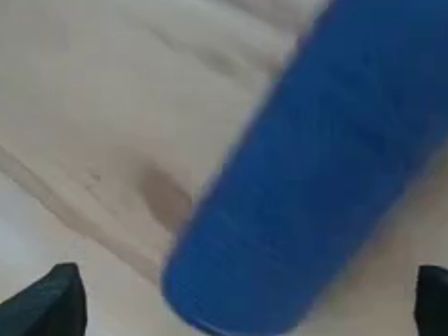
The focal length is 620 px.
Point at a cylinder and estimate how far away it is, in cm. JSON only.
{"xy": [346, 126], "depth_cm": 12.6}
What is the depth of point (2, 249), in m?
0.27
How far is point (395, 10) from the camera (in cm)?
11.7
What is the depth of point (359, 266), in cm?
16.9
